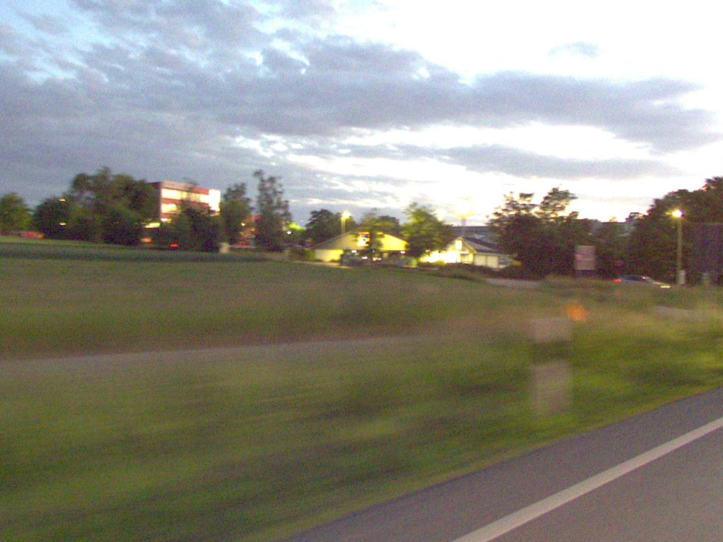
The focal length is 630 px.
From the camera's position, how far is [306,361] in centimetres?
808

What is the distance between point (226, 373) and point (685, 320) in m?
14.8

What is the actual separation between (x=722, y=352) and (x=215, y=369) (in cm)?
1134

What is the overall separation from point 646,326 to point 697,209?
69970mm

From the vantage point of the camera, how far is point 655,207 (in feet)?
262

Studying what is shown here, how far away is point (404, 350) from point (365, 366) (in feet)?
3.68

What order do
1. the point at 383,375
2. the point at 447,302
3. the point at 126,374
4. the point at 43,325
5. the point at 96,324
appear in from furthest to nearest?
the point at 447,302 > the point at 96,324 > the point at 43,325 > the point at 383,375 > the point at 126,374

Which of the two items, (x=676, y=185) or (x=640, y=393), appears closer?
(x=640, y=393)

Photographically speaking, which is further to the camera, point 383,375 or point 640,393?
point 640,393

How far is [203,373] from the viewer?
663cm

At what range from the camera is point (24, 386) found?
18.8 ft

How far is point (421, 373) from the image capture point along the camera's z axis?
851 cm

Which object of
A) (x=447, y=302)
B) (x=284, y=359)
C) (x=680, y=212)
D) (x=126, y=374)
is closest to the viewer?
(x=126, y=374)

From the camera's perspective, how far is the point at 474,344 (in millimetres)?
9909

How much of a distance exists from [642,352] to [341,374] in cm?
801

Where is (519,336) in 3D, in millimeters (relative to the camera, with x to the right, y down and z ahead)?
(2461, 1001, 10237)

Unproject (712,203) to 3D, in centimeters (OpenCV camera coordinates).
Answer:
(3960, -732, 7615)

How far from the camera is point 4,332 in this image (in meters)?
9.79

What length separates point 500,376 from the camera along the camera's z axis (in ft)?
30.7

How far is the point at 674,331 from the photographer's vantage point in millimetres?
15048

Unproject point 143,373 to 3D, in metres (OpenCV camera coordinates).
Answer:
(-2.54, 1.16, 7.16)

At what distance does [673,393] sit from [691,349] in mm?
6468

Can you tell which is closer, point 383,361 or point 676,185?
point 383,361
